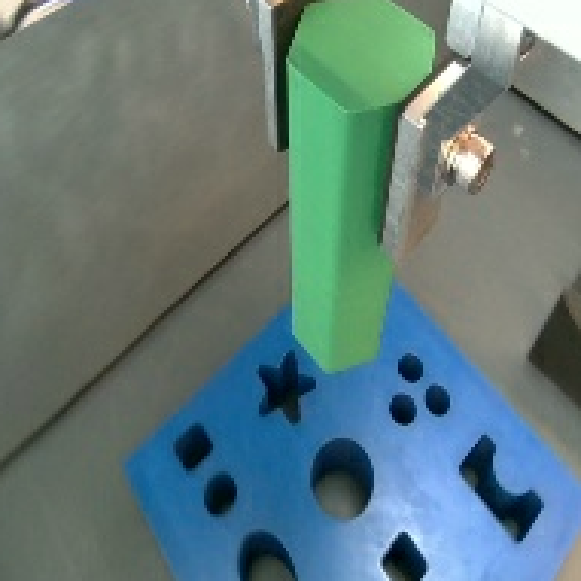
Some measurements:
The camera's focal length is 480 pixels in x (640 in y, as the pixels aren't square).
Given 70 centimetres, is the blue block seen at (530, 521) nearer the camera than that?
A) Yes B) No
A)
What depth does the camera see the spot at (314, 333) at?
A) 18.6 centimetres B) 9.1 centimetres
A)
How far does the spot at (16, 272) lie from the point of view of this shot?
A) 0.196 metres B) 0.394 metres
B)
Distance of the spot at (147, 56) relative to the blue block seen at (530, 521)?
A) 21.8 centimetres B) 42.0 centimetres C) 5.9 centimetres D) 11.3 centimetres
B)
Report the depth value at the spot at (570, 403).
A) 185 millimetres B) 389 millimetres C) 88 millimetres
B)
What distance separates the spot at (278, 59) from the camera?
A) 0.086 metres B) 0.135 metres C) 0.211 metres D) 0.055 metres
B)
